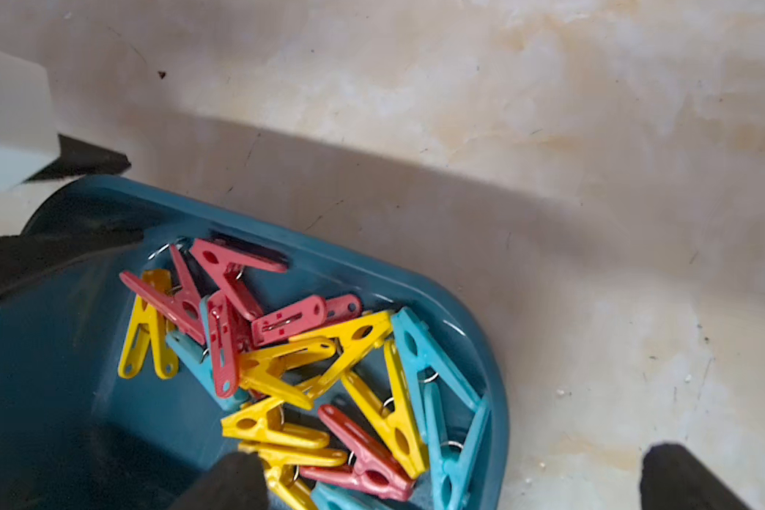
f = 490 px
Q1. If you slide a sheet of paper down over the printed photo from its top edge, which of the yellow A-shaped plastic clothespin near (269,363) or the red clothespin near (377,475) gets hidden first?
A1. the yellow A-shaped plastic clothespin

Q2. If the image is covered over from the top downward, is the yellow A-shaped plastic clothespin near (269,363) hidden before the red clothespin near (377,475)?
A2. yes

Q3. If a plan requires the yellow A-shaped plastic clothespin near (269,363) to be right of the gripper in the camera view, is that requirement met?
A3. no

